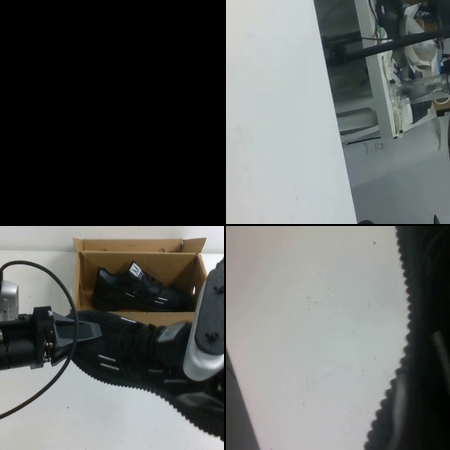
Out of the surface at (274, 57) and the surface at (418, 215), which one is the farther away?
The surface at (418, 215)
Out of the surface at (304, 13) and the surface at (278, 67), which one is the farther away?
The surface at (304, 13)
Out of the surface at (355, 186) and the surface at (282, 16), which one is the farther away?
The surface at (355, 186)
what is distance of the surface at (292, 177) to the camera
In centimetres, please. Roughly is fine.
59 centimeters
